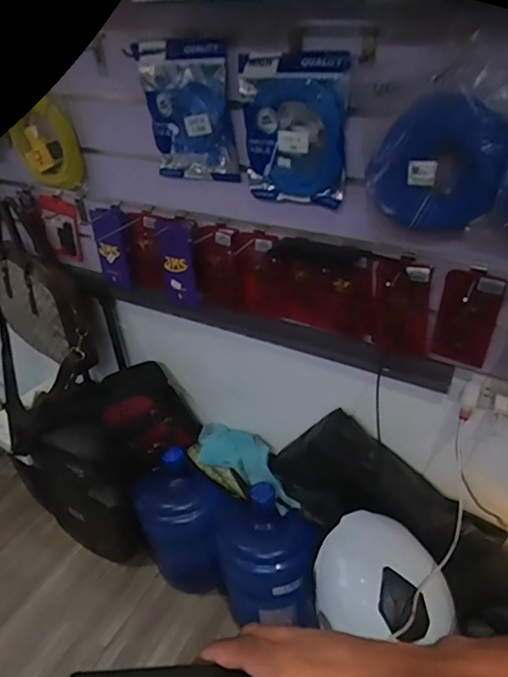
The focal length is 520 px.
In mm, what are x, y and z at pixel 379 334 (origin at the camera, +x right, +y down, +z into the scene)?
(229, -8, 940)

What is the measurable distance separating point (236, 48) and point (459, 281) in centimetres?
52.1

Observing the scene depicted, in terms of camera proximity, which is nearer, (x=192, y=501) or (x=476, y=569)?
(x=476, y=569)

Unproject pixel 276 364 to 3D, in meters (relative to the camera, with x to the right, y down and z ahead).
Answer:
(0.052, 0.059, 1.175)

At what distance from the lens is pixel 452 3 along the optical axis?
2.322ft

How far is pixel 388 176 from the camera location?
75.0 centimetres

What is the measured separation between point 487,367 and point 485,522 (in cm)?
33.2

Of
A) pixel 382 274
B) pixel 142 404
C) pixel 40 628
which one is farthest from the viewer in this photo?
pixel 40 628

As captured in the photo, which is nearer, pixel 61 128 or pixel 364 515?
pixel 364 515

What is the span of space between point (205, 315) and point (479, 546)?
729mm

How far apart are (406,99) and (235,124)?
286 millimetres

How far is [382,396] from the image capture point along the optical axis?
1.01 meters

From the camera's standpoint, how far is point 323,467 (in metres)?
1.11

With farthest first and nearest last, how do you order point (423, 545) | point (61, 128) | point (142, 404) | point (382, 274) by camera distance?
point (142, 404) > point (61, 128) > point (423, 545) > point (382, 274)

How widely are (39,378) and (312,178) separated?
4.268 ft

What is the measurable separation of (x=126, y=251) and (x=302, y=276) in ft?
1.43

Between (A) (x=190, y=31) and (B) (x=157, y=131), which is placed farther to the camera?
(B) (x=157, y=131)

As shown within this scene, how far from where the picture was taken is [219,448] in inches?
51.15

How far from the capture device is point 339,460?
1061 millimetres

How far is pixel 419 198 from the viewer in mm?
735

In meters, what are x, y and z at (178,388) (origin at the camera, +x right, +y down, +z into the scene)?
(-0.209, 0.139, 1.425)

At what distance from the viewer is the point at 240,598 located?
4.012ft

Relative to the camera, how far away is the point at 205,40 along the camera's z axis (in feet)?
2.84
